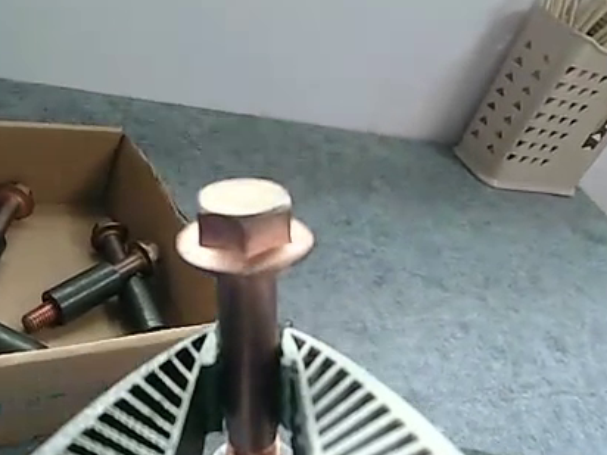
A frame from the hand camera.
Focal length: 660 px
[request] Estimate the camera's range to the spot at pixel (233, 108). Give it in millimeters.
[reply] 560 millimeters
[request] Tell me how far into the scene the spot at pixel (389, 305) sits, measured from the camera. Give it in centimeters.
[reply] 42.9 centimeters
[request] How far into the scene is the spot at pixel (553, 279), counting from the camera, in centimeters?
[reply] 55.2 centimeters
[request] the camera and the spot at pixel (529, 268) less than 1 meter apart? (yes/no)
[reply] yes
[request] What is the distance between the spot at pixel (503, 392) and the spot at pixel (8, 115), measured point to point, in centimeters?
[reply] 35.8 centimeters
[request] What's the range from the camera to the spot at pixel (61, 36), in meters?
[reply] 0.460 meters
